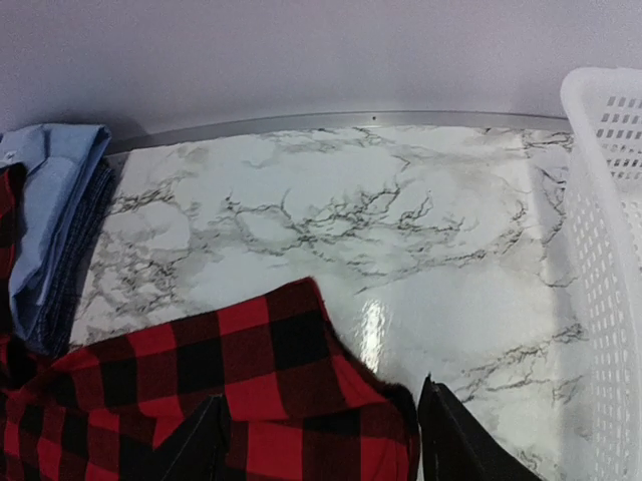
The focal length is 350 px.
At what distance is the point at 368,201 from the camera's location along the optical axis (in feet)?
0.877

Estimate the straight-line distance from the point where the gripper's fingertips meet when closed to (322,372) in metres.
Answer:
0.109

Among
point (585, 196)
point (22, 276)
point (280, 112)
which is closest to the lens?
point (585, 196)

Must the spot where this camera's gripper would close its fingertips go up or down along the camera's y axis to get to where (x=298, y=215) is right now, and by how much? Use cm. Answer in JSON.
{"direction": "up", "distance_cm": 6.9}

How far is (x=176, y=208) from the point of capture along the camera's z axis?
0.309 m

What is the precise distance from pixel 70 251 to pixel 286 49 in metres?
0.276

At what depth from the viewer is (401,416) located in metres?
0.197

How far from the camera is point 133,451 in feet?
0.729

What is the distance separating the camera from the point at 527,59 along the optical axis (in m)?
0.218

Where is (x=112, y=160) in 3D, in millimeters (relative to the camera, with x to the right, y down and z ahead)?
(-242, -93, 364)

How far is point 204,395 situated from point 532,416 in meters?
0.226

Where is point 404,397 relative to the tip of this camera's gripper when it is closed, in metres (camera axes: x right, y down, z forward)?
(0.059, 0.053, 0.111)

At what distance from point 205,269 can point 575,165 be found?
291 millimetres

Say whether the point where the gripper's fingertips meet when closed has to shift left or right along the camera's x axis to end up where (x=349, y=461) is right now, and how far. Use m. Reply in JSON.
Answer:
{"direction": "right", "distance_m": 0.023}

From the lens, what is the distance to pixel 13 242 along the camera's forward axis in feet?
0.786

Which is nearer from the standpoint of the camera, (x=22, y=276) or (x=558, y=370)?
(x=558, y=370)

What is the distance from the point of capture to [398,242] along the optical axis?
250 millimetres

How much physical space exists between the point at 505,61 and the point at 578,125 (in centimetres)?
11.8

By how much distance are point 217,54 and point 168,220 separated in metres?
0.158

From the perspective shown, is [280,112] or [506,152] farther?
[280,112]

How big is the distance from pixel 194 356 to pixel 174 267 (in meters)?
0.085

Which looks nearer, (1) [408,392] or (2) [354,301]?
(1) [408,392]

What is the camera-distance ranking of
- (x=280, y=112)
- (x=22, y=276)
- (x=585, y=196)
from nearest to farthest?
(x=585, y=196)
(x=22, y=276)
(x=280, y=112)

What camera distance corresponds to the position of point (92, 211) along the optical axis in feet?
1.026

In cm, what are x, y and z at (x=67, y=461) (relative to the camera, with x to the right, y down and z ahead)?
(-23.6, 21.6, 22.5)

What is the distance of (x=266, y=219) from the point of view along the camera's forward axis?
282 millimetres

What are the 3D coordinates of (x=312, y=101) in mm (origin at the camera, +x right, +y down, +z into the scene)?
(0, -127, 305)
